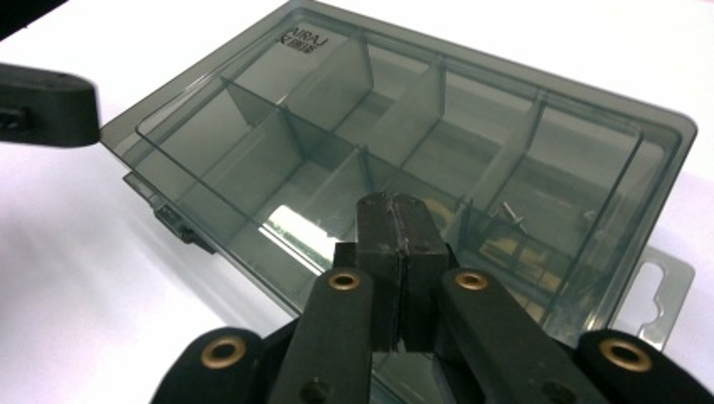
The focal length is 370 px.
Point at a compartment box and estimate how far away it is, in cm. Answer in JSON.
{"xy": [337, 108], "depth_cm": 20.8}
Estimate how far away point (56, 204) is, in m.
0.224
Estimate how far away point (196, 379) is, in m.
0.051
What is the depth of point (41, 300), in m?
0.189
